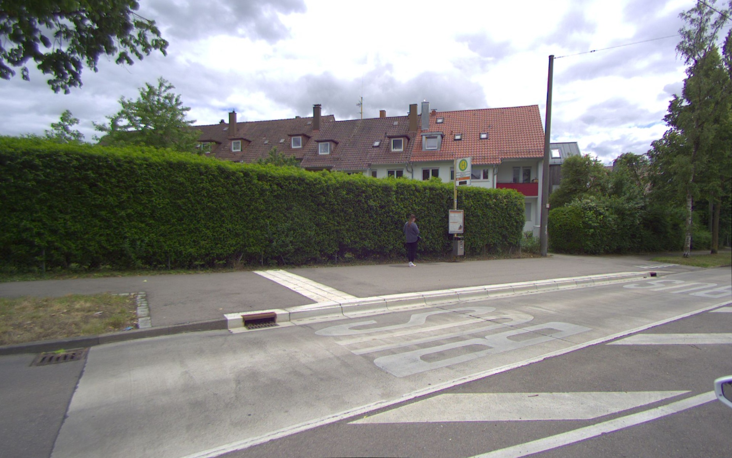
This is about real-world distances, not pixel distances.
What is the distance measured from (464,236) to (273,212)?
331 inches

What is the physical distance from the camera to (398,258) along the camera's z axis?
13913mm

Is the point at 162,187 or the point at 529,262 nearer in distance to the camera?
the point at 162,187

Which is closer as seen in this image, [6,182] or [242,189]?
[6,182]

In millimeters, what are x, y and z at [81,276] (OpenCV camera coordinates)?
(-6316, 948, 8237)

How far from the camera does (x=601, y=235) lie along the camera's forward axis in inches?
837

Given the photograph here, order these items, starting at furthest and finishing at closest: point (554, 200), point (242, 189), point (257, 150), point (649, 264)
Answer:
point (257, 150), point (554, 200), point (649, 264), point (242, 189)

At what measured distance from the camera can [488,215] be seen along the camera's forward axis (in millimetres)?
16489

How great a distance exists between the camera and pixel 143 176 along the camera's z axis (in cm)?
938

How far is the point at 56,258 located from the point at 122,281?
7.31ft

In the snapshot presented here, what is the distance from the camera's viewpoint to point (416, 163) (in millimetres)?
30969

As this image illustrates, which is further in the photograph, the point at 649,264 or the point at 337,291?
the point at 649,264

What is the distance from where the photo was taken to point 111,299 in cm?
653

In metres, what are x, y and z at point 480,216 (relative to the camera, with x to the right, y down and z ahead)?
(4.83, -0.62, 16.20)

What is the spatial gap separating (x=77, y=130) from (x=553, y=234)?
22417 mm

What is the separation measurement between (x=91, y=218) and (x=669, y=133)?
92.8 feet

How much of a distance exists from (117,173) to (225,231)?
285cm

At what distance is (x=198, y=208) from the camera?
33.0 feet

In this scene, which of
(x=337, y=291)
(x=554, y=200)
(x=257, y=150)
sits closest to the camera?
(x=337, y=291)

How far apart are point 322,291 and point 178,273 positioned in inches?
162

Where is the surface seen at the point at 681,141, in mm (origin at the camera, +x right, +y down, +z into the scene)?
(17895, -4933, 21472)

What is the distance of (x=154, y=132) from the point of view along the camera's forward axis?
1785 centimetres

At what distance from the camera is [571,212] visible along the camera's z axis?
68.4ft
